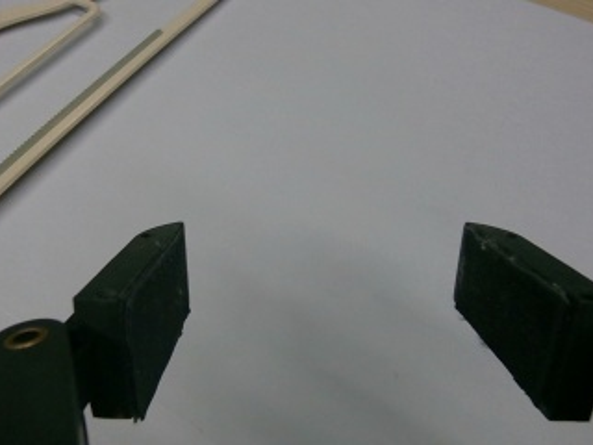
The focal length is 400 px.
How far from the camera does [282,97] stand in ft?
0.846

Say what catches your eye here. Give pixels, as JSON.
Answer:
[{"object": "hanger", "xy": [4, 86]}]

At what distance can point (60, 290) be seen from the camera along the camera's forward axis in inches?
7.15

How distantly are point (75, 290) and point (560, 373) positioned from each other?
18.6cm

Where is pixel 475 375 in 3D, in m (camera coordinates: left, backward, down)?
(-0.078, -0.178, 0.067)

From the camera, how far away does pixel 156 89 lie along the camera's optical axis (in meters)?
0.252

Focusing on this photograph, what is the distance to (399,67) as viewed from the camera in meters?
0.282

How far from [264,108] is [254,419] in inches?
6.92

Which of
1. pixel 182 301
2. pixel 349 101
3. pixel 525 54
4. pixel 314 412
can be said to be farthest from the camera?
pixel 525 54

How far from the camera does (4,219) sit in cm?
19.8

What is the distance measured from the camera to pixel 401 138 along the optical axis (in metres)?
0.248

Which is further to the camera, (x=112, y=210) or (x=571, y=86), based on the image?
(x=571, y=86)

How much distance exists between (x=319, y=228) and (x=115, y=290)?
14.9 cm

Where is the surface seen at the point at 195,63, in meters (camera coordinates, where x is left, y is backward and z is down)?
(0.068, -0.268, -0.106)

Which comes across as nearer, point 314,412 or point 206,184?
point 314,412

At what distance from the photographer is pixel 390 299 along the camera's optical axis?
193 mm

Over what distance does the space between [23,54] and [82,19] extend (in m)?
0.048

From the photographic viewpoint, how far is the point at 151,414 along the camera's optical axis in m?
0.159
